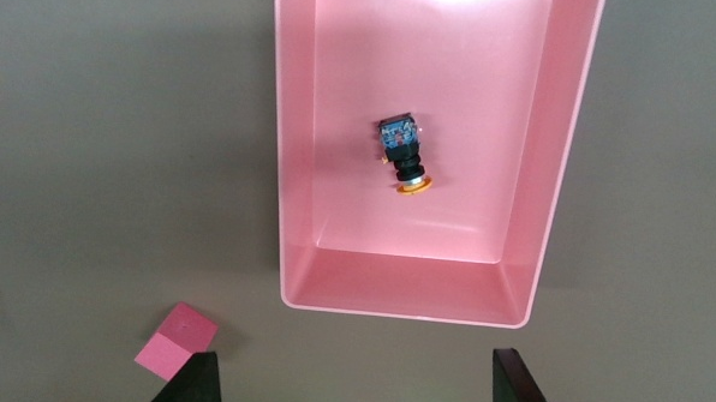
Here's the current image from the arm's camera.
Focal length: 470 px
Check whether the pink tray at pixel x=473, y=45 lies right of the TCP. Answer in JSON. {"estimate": true}
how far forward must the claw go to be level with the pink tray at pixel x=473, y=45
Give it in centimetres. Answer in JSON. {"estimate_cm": 29.9}
